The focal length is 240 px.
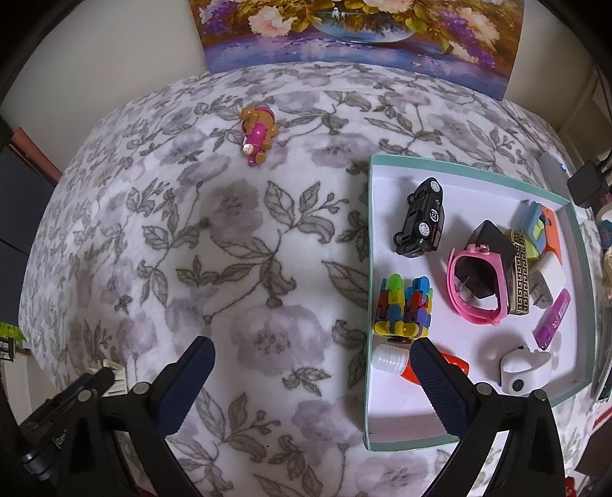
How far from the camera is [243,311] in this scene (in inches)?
7.31

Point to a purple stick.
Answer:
[553, 319]

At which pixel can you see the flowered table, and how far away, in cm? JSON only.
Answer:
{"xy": [245, 245], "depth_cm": 20.3}

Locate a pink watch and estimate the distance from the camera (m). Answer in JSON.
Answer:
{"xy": [474, 287], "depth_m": 0.156}

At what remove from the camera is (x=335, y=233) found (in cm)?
19.8

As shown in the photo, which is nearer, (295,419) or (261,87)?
(295,419)

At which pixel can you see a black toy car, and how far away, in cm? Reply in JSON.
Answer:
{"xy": [421, 218], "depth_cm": 16.1}

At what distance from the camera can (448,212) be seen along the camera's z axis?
0.190m

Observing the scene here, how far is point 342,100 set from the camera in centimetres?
24.4

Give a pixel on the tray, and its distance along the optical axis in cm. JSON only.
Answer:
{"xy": [386, 161], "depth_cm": 18.6}

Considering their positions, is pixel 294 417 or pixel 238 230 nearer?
pixel 294 417

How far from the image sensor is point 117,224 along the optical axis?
235mm

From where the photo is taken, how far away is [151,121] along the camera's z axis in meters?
0.309

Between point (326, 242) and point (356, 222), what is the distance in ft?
0.106

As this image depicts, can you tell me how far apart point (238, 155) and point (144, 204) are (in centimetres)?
13.7

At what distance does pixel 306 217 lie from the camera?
0.205 meters

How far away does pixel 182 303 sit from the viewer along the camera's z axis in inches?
7.60

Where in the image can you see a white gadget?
[524, 369]

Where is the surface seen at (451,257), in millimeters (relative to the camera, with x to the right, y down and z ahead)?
(104, -9, 152)

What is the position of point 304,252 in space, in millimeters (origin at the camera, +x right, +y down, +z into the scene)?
(-5, -14, 195)

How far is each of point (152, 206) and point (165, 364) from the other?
7.24 inches

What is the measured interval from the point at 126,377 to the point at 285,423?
17.7cm

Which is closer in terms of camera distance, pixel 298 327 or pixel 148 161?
pixel 298 327
